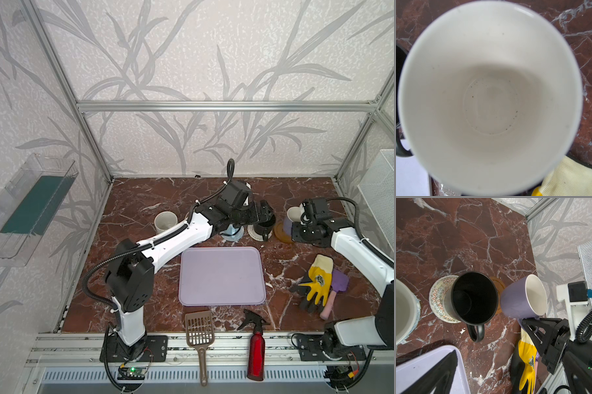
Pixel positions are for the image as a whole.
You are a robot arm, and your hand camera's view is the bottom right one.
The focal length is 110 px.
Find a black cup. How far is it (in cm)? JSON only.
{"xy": [474, 298], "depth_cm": 27.3}
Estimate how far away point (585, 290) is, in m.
0.175
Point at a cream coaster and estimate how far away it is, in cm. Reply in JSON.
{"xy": [438, 298], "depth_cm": 24.1}
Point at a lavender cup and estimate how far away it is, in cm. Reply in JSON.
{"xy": [516, 301], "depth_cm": 22.9}
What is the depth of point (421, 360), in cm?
20.9
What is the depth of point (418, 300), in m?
0.218
